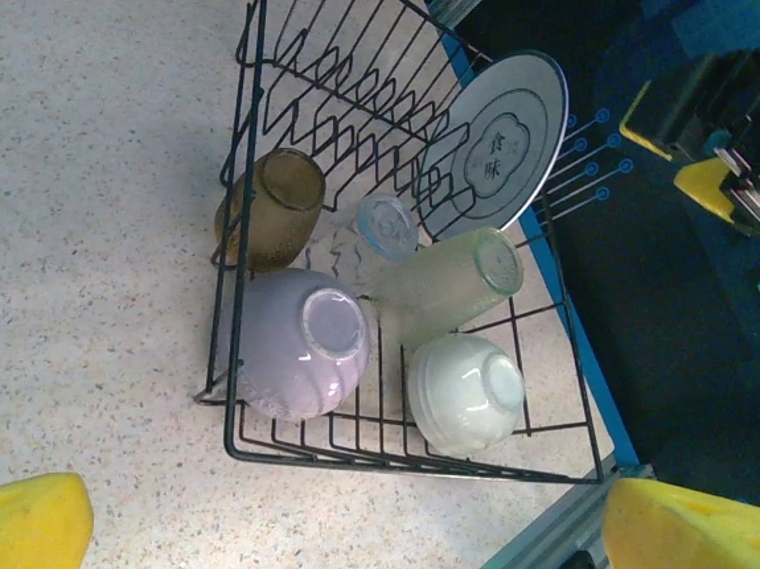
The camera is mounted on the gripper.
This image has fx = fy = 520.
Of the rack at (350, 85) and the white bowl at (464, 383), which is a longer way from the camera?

The rack

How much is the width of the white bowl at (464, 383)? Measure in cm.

9.9 cm

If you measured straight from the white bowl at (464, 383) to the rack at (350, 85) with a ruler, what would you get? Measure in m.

0.372 m

